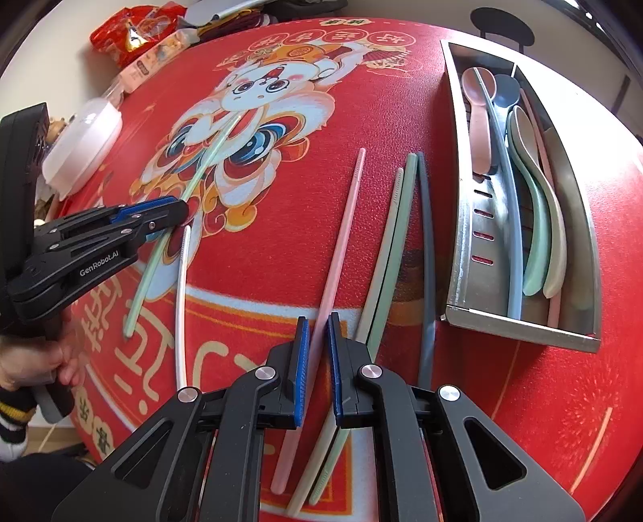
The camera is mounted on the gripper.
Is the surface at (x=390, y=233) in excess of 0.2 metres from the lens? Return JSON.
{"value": false}
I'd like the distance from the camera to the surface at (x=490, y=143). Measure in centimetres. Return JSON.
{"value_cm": 12.4}
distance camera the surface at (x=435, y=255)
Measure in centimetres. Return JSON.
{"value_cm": 12.8}
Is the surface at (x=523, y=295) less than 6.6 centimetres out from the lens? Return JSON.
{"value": false}
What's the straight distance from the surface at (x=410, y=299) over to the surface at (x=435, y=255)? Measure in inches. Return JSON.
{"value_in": 1.2}
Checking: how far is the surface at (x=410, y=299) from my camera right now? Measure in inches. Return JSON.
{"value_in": 4.9}
